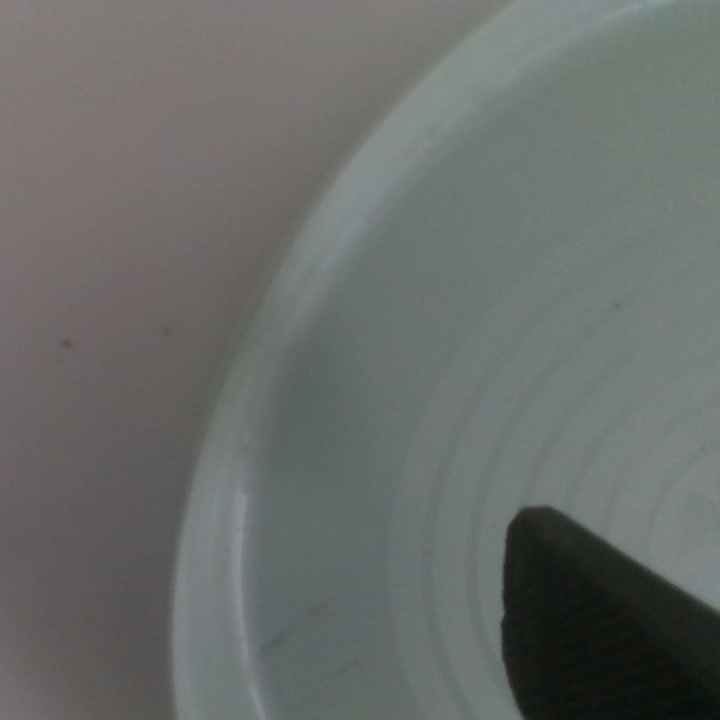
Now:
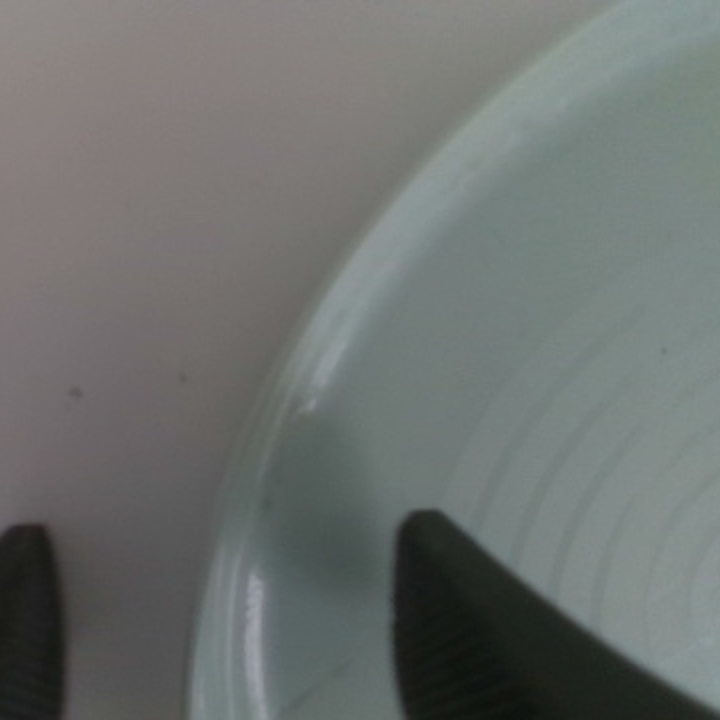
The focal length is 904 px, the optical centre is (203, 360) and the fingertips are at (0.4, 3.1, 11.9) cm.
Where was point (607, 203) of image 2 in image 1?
[556, 168]
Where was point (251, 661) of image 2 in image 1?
[234, 596]
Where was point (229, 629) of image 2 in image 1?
[212, 559]
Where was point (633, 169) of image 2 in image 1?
[580, 137]
